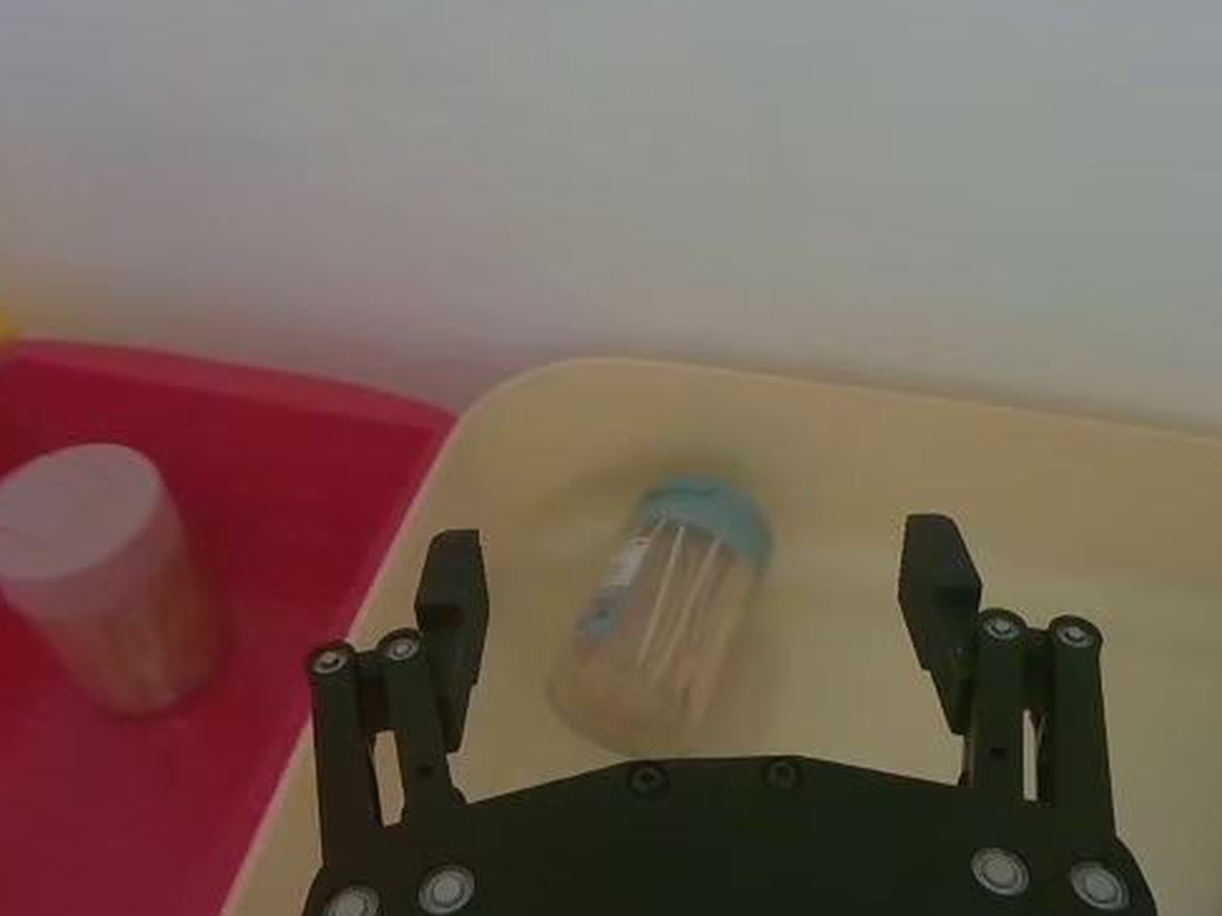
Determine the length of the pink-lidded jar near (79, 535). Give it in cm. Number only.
8.9
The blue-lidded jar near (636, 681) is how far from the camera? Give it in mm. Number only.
308
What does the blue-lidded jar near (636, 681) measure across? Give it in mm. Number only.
47
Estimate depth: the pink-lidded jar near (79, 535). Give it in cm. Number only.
27.3
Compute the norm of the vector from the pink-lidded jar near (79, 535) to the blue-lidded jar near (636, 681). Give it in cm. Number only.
16.7
